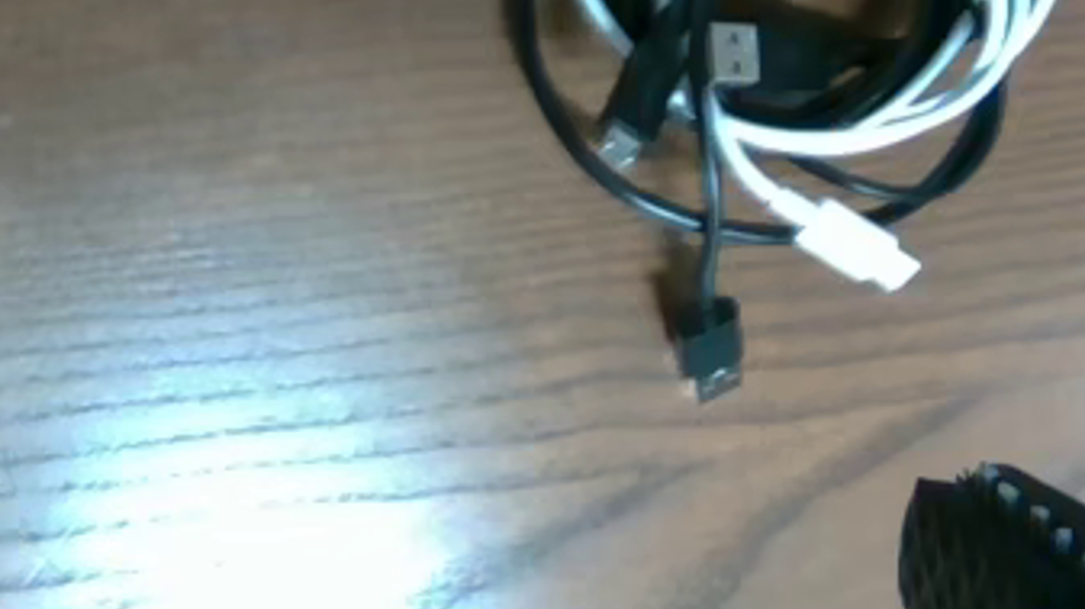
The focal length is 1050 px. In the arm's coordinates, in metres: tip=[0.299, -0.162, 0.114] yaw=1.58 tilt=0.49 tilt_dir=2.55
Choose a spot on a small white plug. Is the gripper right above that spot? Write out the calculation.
Small white plug: at (841, 240)
Going straight down, the gripper lands at: (258, 287)
Gap right in the picture ≈ 0.106 m
Gap up in the picture ≈ 0.012 m
Picture right, in the arm's axes = (cos(yaw), sin(yaw)) = (cos(1.58), sin(1.58)) = (-0.009, 1.000)
Picture up, in the arm's axes = (-sin(yaw), cos(yaw)) = (-1.000, -0.009)
Move = gap right × picture right + gap up × picture up = 0.106 × (-0.009, 1.000) + 0.012 × (-1.000, -0.009) = (-0.013, 0.106) m
New position = tip + move = (0.299, -0.162) + (-0.013, 0.106) = (0.286, -0.056) m
Length of the move = √((-0.013)² + 0.106²) = 0.107 m
Lined up (within 0.02 m)? 0.107 ≥ 0.02, so no
